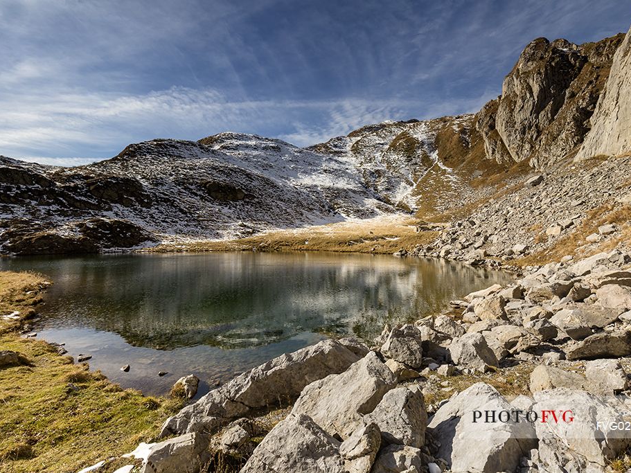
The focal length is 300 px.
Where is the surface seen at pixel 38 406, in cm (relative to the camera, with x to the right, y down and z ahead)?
(-963, 589, 1035)

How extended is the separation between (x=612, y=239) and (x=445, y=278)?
14544 millimetres

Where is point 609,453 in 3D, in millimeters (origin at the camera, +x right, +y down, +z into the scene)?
(4428, 3276, 4708)

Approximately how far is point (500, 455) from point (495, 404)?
1325 mm

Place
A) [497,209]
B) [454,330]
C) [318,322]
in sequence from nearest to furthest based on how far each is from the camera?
[454,330]
[318,322]
[497,209]

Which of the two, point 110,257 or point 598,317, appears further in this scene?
point 110,257

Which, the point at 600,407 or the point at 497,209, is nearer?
the point at 600,407

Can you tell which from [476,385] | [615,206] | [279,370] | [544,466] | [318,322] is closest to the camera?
[544,466]

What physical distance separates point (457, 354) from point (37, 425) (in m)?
14.2

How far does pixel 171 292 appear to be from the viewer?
3095 centimetres

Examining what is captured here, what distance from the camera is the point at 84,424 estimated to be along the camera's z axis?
963 cm

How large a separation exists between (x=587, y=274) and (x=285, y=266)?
38.2 metres

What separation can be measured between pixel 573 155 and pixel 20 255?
135 metres

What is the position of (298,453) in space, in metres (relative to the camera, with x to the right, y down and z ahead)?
(-0.30, 3.86, 5.40)

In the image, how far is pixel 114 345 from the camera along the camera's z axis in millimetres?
17615

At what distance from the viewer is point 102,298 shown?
2828 cm

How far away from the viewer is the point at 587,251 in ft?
91.3

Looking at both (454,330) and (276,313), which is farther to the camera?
(276,313)

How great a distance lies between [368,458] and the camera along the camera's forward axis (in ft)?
16.2

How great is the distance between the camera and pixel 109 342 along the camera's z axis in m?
18.0

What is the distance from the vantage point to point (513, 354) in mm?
11844

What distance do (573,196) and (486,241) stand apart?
12.0 m

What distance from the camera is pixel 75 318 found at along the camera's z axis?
22259 millimetres
